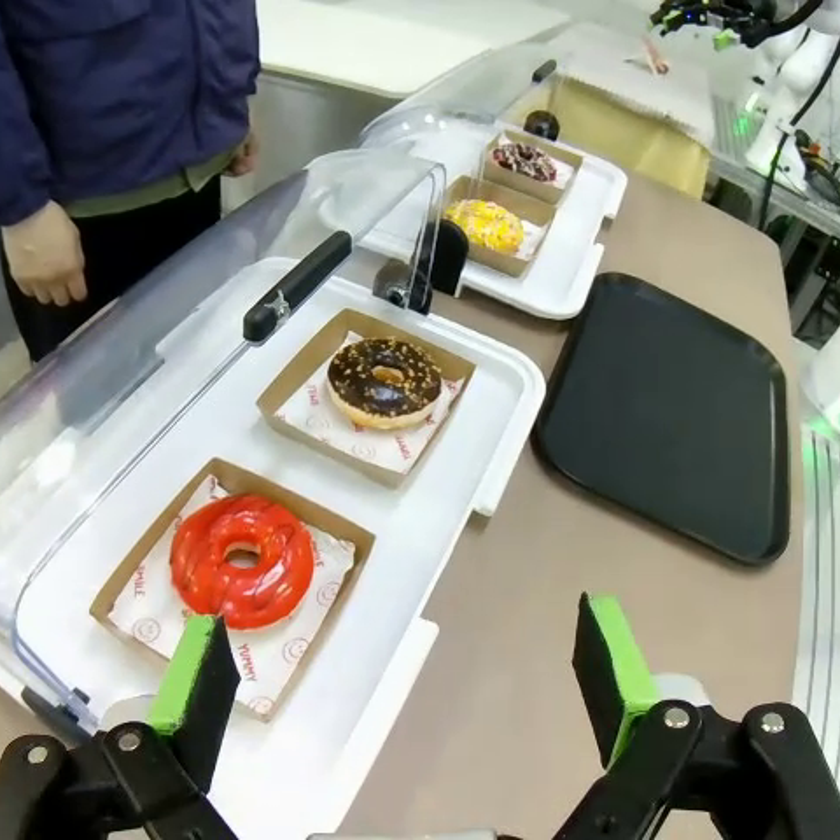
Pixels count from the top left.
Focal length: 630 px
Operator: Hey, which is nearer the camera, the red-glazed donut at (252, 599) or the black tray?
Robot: the red-glazed donut
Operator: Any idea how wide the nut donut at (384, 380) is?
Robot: 3.7 in
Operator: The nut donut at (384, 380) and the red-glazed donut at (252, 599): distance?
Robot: 8.7 in
